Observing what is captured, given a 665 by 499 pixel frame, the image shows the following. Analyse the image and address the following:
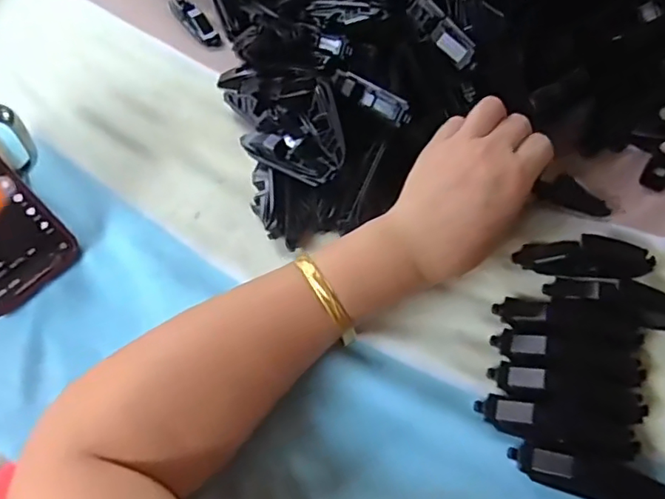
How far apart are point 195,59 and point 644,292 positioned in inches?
15.38

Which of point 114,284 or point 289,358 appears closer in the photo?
point 289,358

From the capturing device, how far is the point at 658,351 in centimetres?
31.3

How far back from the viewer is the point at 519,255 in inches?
13.46

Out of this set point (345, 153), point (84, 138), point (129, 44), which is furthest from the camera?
point (129, 44)

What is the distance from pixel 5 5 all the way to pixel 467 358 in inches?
22.31

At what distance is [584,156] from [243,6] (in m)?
0.322

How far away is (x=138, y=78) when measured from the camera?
463mm

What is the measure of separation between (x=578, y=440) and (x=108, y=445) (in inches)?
9.07

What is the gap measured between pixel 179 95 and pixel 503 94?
263 millimetres

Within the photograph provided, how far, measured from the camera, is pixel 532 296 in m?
0.334

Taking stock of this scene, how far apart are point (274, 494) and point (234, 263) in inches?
5.58

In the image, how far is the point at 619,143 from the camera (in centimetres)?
37.3

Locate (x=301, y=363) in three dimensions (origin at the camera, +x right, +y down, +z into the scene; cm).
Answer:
(-1.6, 5.9, 28.6)

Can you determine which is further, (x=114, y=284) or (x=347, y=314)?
(x=114, y=284)

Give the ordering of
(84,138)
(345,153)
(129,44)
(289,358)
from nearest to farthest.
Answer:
(289,358) < (345,153) < (84,138) < (129,44)

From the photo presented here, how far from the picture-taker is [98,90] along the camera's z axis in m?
0.458

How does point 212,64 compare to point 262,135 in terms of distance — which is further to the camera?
point 212,64

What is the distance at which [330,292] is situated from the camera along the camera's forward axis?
11.46 inches

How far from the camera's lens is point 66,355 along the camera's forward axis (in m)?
0.347

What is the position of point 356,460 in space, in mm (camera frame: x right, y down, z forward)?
(13, 114, 300)

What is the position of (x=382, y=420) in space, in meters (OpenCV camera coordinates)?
(0.028, 0.095, 0.307)

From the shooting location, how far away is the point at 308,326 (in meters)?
0.287
